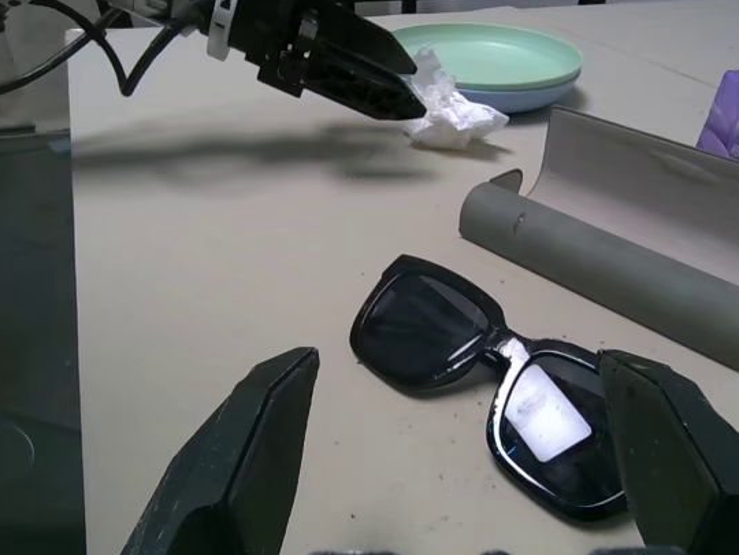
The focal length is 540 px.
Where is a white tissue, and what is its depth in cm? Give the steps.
Pixel: (455, 119)
Edge pixels: (414, 141), (458, 91)
Size in pixels = √((458 − 414)² + (141 − 91)²) = 67 px
Real size ≈ 4.7 cm
Depth = focal length × real size ÷ size in pixels = 540 × 4.7 ÷ 67 = 37.9 cm
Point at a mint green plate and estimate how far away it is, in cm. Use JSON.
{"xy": [491, 58], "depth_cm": 52.2}
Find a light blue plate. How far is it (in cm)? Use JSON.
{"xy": [515, 102], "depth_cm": 41.2}
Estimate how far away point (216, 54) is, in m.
0.315
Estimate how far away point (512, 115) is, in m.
0.436
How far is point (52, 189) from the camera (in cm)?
184.4
